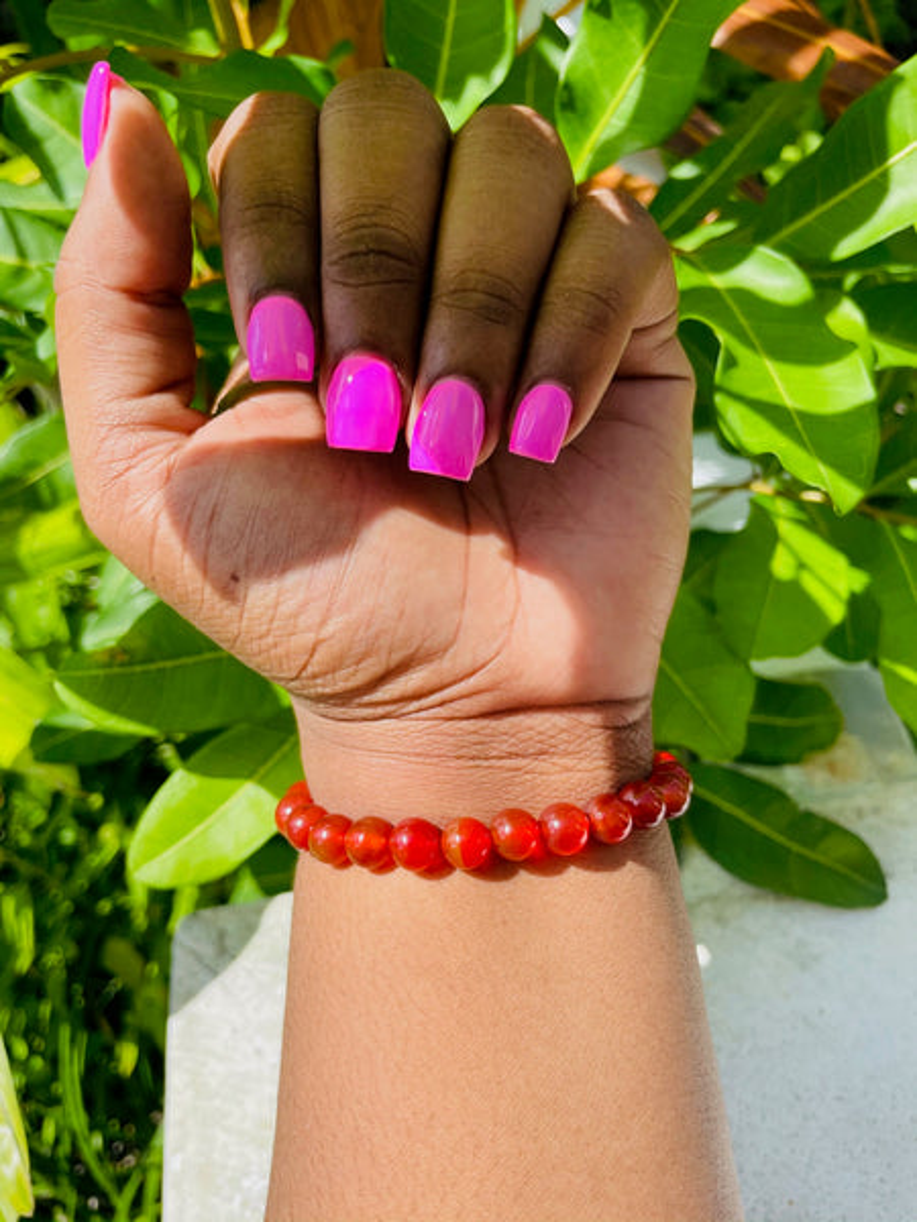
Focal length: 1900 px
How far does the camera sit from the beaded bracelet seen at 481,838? Looks like 31.2 cm.
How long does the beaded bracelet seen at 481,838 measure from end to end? About 6.6 cm, I think.
